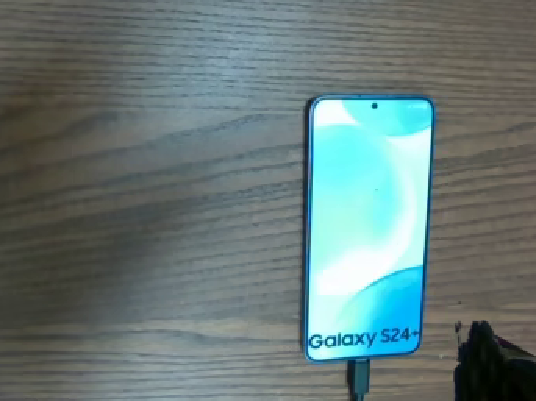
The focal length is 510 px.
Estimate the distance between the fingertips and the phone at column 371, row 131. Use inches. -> About 8.5 inches from the phone at column 371, row 131.
